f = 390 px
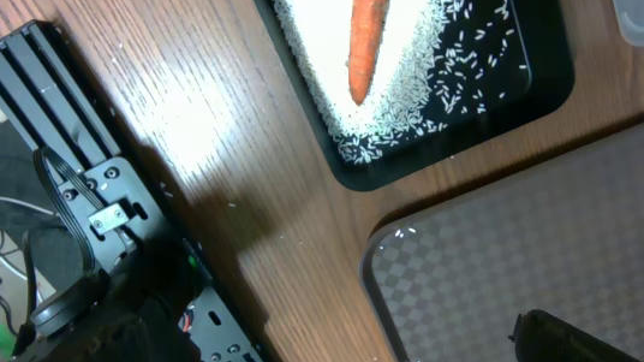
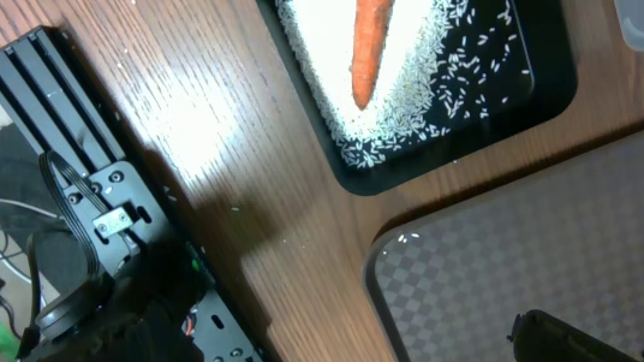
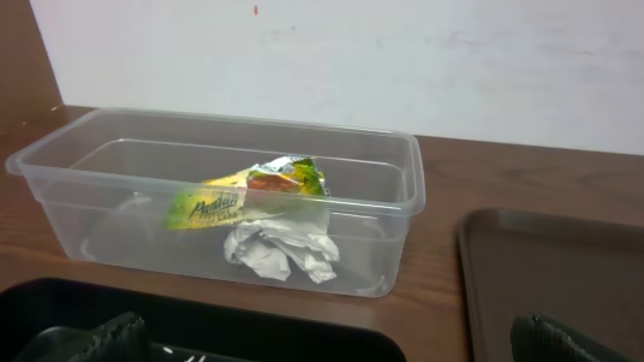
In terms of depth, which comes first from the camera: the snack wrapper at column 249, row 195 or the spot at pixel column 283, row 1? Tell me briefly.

Should be the snack wrapper at column 249, row 195.

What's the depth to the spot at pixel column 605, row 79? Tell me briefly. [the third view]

53.1 centimeters or so.

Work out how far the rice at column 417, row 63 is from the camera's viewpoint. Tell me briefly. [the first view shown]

The depth is 30.4 centimeters.

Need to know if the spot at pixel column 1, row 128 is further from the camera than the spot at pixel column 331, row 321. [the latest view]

yes

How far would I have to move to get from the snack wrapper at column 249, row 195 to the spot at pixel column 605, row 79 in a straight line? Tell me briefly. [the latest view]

It comes to 53.1 centimeters.

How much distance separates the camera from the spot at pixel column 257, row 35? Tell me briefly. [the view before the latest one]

The spot at pixel column 257, row 35 sits about 29.9 centimeters away.

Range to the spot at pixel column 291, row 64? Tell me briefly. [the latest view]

Looks like 59.1 centimeters.

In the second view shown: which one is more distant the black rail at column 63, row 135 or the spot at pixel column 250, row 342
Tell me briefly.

the spot at pixel column 250, row 342

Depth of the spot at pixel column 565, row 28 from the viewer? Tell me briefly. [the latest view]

Close to 51.0 centimeters.

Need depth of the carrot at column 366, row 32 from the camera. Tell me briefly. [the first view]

About 27.8 centimeters from the camera.

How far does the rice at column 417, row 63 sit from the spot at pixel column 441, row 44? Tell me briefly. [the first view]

Just about 2.3 centimeters.

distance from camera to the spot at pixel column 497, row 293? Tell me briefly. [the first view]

That's 36.7 centimeters.

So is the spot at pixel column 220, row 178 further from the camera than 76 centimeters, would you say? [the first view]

no

